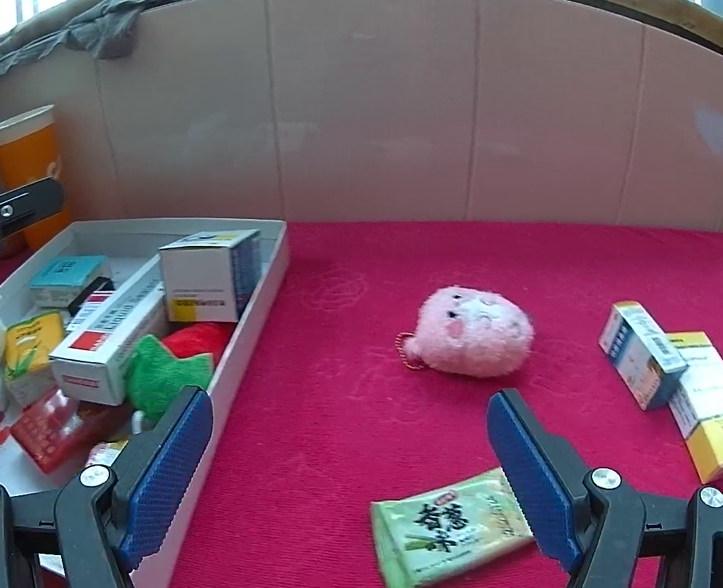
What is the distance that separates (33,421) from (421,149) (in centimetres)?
39.6

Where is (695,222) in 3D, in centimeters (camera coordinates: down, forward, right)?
(-9.4, 41.7, 45.2)

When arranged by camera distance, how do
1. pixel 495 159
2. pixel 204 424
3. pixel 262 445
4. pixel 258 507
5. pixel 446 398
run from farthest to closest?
pixel 495 159 → pixel 446 398 → pixel 262 445 → pixel 258 507 → pixel 204 424

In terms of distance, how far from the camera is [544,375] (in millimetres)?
249

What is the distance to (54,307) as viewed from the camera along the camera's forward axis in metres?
0.30

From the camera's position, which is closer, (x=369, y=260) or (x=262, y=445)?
(x=262, y=445)

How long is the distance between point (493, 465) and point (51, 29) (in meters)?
0.59

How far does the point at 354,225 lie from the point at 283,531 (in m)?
0.32

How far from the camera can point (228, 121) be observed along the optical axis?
37.2cm

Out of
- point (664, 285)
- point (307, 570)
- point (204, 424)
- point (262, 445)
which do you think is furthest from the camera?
point (664, 285)

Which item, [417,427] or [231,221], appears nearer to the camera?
[417,427]

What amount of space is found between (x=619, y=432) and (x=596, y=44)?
36.3 cm

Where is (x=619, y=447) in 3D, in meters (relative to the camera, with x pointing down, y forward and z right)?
(0.090, 0.197, 0.152)

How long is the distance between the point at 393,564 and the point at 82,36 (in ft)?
1.69

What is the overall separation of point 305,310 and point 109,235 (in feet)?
0.76

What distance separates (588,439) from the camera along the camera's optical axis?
0.672 ft

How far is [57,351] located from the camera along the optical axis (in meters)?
0.18

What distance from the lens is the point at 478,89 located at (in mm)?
353

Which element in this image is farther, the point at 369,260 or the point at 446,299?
the point at 369,260

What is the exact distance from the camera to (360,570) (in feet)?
0.51

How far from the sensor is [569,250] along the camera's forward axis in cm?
37.7

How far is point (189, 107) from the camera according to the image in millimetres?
361

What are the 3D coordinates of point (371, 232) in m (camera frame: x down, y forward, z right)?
(-0.062, 0.412, 0.010)
